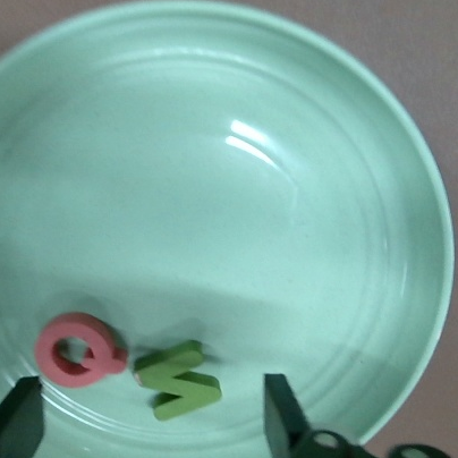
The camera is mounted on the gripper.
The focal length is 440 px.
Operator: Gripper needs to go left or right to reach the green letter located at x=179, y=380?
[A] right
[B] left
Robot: [A] right
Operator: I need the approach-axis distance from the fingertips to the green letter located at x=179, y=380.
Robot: 22 millimeters
